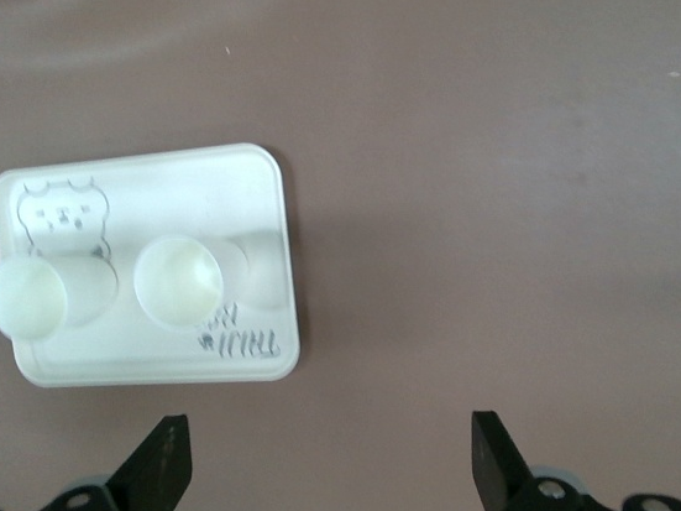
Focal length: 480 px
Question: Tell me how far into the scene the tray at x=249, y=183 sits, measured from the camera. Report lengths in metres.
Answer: I'd say 0.449 metres.

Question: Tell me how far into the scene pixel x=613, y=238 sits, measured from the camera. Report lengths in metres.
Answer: I'd say 0.394 metres.

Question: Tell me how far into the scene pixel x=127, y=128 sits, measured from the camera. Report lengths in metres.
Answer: I'd say 0.469 metres.

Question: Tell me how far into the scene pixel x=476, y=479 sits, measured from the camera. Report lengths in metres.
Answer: I'd say 0.143 metres.

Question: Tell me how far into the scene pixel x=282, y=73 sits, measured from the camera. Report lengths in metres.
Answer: I'd say 0.432 metres.

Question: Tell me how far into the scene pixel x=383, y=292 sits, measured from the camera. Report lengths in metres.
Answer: I'd say 0.440 metres.

